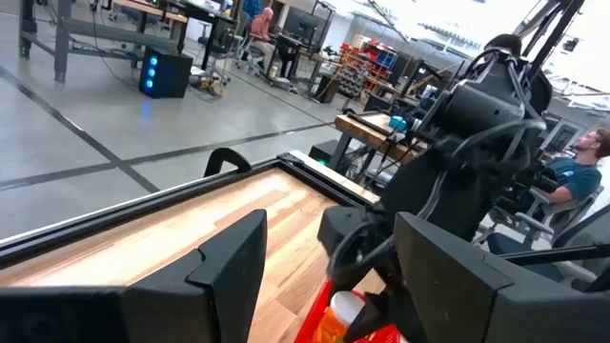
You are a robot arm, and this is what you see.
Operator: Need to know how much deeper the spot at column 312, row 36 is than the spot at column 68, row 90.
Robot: 203 centimetres
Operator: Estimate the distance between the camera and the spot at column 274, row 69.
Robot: 517 centimetres
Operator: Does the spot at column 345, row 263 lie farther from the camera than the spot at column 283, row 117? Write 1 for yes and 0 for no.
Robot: 0
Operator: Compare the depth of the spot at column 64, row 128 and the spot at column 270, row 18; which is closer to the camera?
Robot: the spot at column 64, row 128
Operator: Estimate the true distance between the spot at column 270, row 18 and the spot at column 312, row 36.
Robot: 69 centimetres
